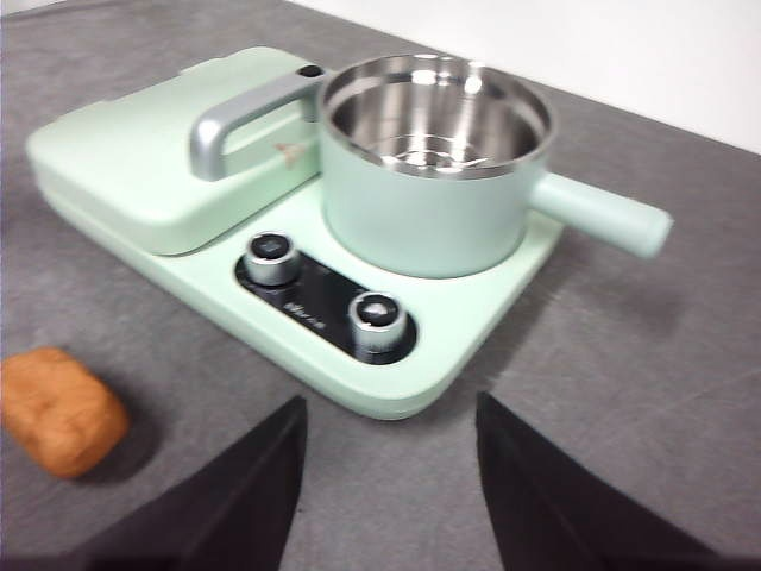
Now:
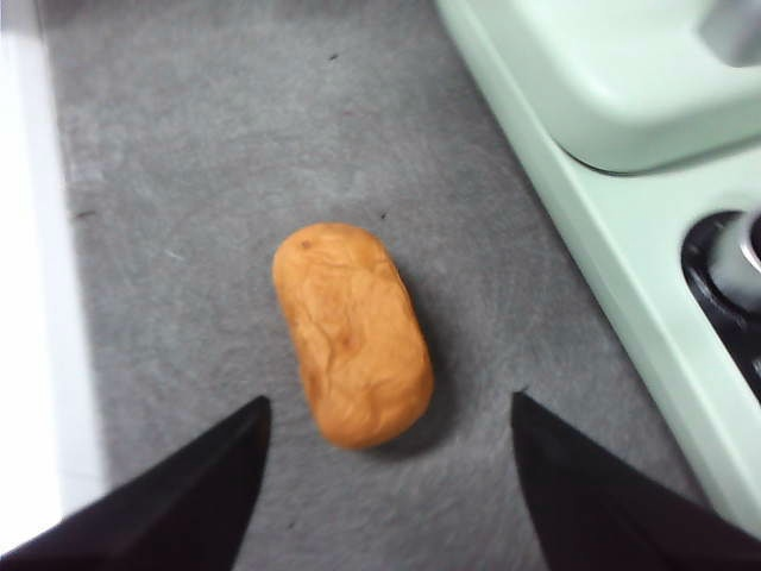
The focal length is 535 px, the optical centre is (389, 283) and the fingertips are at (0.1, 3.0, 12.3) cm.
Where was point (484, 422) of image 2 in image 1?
[181, 427]
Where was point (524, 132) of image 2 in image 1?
[134, 258]
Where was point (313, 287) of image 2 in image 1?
[10, 385]
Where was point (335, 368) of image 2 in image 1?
[42, 419]
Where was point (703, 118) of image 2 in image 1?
[212, 210]
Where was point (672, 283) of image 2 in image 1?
[236, 292]
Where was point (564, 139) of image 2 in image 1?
[152, 248]
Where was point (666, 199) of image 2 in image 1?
[220, 256]
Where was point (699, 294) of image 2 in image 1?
[253, 290]
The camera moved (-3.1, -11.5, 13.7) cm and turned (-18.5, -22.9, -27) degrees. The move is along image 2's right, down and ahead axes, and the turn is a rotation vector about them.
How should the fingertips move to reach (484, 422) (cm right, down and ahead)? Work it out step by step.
In image 1: (181, 427)
Lens distortion: small
Corrected for the turn = (181, 427) rotated by (18.5, 22.9, 27) degrees = (400, 198)
Shift in y = 198 - 422 = -224 px
Pixels from centre = 198 - 283 = -85 px
Depth = (focal length × move down - pixels from centre × move ahead) / shift = (535 × (-11.5) - (-85) × 13.7) / (-224) = (-6152.5 - (-1164.5)) / (-224) = -4988 / (-224) = 22.3 cm
Right of the camera = (x - centre x) × depth / focal length = (484 - 389) × 22.3 / 535 = 4.0 cm
Down from the camera = (y - centre y) × depth / focal length = (422 - 283) × 22.3 / 535 = 5.8 cm
Offset = (right, down, depth) - fingertips = (4.0, 5.8, 22.3) - (0.1, 3.0, 12.3) = (3.9, 2.8, 10.0) cm
Would the fingertips close on that exact spot? no
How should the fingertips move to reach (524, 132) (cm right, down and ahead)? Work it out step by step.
In image 1: (134, 258)
Lens distortion: small
Corrected for the turn = (134, 258) rotated by (18.5, 22.9, 27) degrees = (426, 24)
Shift in y = 24 - 132 = -108 px
Pixels from centre = 24 - 283 = -259 px
Depth = (focal length × move down - pixels from centre × move ahead) / shift = (535 × (-11.5) - (-259) × 13.7) / (-108) = (-6152.5 - (-3548.3)) / (-108) = -2604.2 / (-108) = 24.1 cm
Right of the camera = (x - centre x) × depth / focal length = (524 - 389) × 24.1 / 535 = 6.1 cm
Down from the camera = (y - centre y) × depth / focal length = (132 - 283) × 24.1 / 535 = -6.8 cm
Offset = (right, down, depth) - fingertips = (6.1, -6.8, 24.1) - (0.1, 3.0, 12.3) = (6.0, -9.8, 11.8) cm
Would the fingertips close on that exact spot? no
